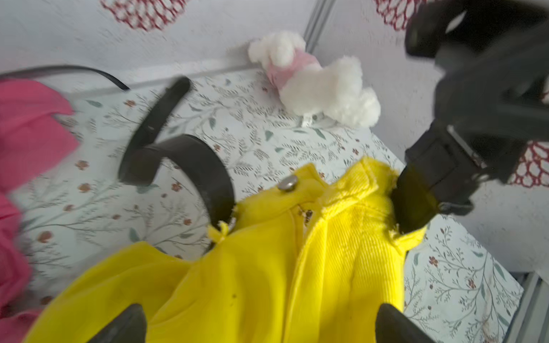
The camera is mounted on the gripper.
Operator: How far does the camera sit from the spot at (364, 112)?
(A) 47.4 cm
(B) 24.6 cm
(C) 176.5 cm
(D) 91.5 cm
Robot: A
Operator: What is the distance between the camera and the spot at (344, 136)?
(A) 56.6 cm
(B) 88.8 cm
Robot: A
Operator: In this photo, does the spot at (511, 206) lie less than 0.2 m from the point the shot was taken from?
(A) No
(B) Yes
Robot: A
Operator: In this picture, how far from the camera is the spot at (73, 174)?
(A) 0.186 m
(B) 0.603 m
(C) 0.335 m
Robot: C
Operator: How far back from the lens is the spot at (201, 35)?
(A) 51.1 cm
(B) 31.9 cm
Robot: A
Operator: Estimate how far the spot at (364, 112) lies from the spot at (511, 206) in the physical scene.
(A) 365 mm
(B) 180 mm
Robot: A
